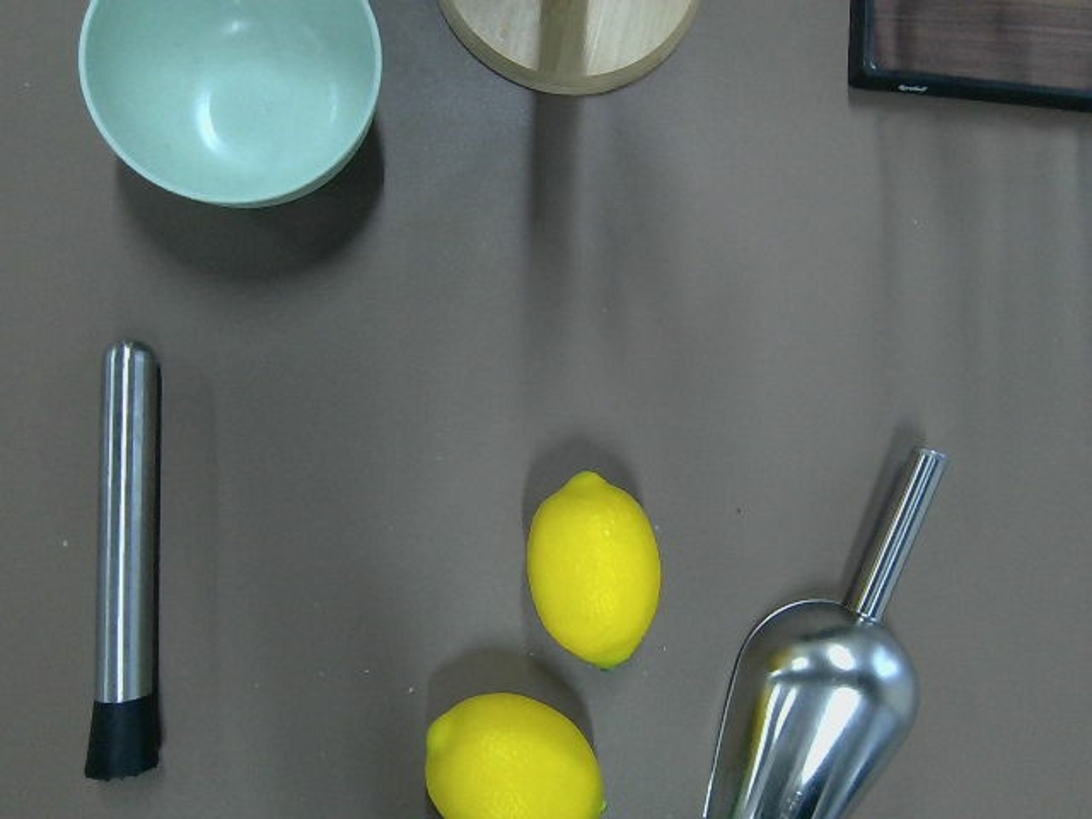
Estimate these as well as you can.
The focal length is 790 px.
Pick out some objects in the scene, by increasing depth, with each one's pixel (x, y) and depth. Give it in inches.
- yellow lemon: [500, 755], 13.9 in
- yellow lemon: [594, 558], 14.1 in
- metal muddler: [125, 727], 14.6 in
- metal ice scoop: [821, 695], 15.7 in
- light green bowl: [231, 103], 16.0 in
- round wooden stand: [555, 46], 16.6 in
- brown black tray: [1024, 52], 17.6 in

